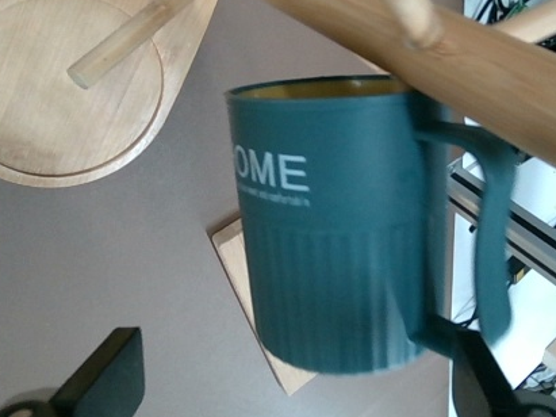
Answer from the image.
- from the fingertips, is the cup at <334, 222> under 100 millimeters away
[A] Yes [B] No
- A
